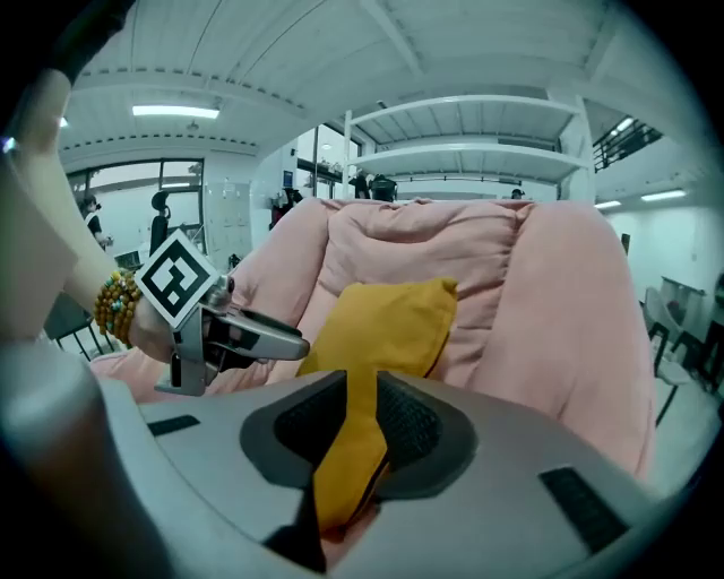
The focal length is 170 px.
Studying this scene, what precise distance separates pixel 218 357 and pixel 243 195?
436.3 centimetres

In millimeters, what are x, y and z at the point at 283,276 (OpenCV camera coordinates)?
(-165, -23, 355)

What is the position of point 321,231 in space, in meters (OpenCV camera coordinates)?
(-0.090, -0.135, 0.398)

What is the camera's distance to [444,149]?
38.39 inches

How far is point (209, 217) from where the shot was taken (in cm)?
271.0

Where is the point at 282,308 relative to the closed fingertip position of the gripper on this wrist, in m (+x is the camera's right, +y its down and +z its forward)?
(-0.159, -0.008, 0.243)

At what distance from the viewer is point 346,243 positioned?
1.079 feet

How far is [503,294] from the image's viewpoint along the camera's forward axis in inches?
7.41

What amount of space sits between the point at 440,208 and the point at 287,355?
0.991 ft

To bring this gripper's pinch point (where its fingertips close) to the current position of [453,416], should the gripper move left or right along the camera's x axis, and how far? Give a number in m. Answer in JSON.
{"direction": "right", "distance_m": 0.042}

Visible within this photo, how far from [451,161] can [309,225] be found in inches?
59.50

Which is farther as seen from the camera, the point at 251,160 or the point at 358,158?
the point at 251,160

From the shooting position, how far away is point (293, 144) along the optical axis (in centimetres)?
380.8

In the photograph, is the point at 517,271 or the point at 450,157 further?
the point at 450,157

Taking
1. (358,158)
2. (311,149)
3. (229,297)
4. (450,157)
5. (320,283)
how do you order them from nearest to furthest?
(229,297)
(320,283)
(450,157)
(358,158)
(311,149)

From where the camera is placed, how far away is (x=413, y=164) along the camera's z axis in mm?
1382

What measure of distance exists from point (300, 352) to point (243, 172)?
480.7 centimetres

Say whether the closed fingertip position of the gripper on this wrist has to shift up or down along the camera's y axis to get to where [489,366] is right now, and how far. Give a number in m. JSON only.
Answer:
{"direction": "down", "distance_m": 0.039}

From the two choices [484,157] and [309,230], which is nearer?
[309,230]

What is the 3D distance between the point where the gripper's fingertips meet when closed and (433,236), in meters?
0.231

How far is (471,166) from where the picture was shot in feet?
3.959

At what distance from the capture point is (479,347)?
0.632ft

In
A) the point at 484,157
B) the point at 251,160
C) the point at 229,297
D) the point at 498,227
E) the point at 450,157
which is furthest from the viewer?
the point at 251,160

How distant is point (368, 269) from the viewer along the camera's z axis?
0.300m

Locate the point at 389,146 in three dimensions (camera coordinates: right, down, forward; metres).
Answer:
(0.367, -1.701, 1.714)

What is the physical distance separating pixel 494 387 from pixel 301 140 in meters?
6.171

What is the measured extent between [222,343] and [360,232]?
280 mm
